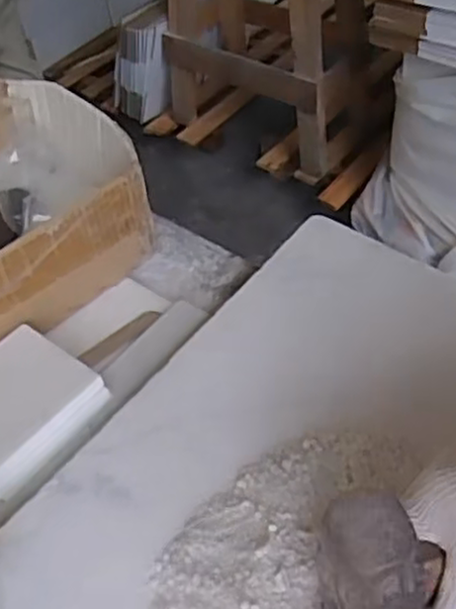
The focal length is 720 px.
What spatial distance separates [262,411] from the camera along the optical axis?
1.696 feet

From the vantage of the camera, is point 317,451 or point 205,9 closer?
point 317,451

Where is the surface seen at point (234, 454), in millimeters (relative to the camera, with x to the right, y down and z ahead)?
(6, 97, 498)

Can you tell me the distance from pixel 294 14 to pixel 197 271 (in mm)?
935

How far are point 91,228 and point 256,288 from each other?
14.2 centimetres

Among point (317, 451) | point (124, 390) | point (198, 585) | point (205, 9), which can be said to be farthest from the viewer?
point (205, 9)

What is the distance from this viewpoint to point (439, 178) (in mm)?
1447

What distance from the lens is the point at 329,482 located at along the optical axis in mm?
464

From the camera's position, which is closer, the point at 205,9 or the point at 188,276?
the point at 188,276

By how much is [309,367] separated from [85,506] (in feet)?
0.585

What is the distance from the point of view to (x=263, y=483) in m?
0.468

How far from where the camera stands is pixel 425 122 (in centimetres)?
135.7

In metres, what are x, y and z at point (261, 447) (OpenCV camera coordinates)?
(0.024, 0.094, 0.501)

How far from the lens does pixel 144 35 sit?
1720 millimetres

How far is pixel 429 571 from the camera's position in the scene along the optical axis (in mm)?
363

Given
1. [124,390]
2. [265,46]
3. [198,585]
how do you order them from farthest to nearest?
[265,46] > [124,390] > [198,585]

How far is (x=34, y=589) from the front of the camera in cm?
44.3

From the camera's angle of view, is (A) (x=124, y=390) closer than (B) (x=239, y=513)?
No

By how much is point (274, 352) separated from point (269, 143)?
1380 mm

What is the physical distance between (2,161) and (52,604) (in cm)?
42.0

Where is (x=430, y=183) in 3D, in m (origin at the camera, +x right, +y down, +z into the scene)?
(0.429, -0.256, 1.471)

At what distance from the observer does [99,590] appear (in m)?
0.445

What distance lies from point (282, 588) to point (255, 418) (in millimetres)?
122
